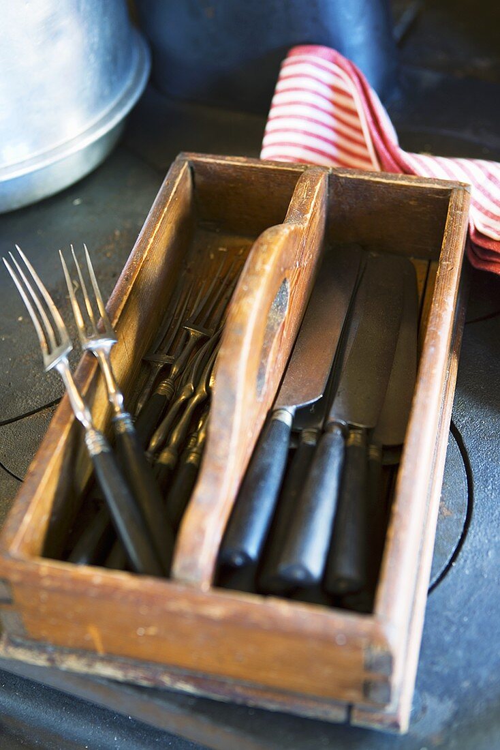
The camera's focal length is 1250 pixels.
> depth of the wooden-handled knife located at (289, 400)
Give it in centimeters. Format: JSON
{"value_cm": 72.3}
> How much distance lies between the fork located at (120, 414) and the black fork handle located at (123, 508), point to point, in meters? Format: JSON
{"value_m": 0.067}
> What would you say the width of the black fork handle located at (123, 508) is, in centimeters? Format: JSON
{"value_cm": 1.5}
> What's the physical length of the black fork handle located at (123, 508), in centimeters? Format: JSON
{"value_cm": 8.2}
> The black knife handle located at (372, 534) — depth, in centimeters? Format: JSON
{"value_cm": 67.2}
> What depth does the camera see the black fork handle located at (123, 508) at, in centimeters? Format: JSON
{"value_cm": 65.1}
